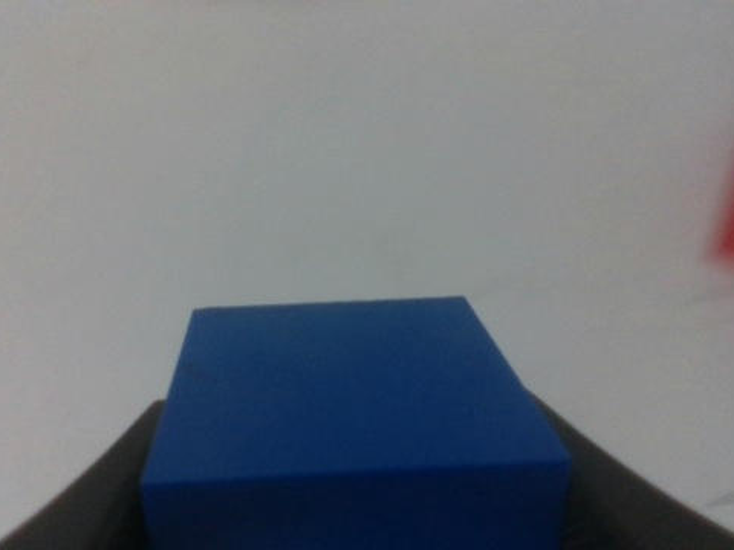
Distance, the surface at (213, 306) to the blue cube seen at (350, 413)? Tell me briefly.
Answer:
Just about 16.9 cm.
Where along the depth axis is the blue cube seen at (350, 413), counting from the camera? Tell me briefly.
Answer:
Somewhere near 11.6 cm.
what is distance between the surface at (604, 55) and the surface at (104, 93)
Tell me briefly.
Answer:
I get 18.7 cm.
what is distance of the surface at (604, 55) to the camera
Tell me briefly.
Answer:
26.1 cm.
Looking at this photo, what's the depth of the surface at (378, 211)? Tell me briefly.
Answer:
It's about 27.1 cm away.
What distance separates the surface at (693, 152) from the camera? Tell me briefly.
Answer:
Approximately 26.7 cm.
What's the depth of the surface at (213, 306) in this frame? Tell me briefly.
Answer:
About 27.4 cm.
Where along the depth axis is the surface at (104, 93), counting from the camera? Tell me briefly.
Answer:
25.9 cm or so.
